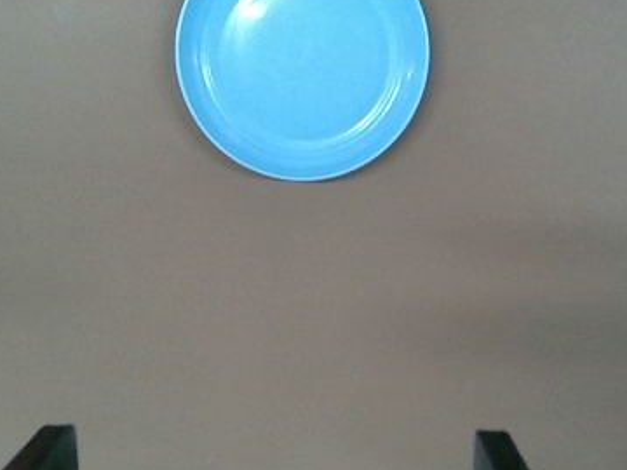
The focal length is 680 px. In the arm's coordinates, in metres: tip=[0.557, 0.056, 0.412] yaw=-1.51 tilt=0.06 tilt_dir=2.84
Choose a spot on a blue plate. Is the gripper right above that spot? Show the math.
Blue plate: at (300, 40)
Going straight down, the gripper lands at: (319, 186)
Offset right in the picture ≈ -0.014 m
Offset up in the picture ≈ 0.120 m
Picture right, in the arm's axes = (cos(yaw), sin(yaw)) = (cos(-1.51), sin(-1.51)) = (0.061, -0.998)
Picture up, in the arm's axes = (-sin(yaw), cos(yaw)) = (0.998, 0.061)
Move = offset right · picture right + offset up · picture up = -0.014 · (0.061, -0.998) + 0.120 · (0.998, 0.061) = (0.119, 0.021) m
Goal = tip + move = (0.557, 0.056) + (0.119, 0.021) = (0.676, 0.077) m
Length of the move = √(0.119² + 0.021²) = 0.121 m
Lined up (within 0.02 m)? 0.121 ≥ 0.02, so no
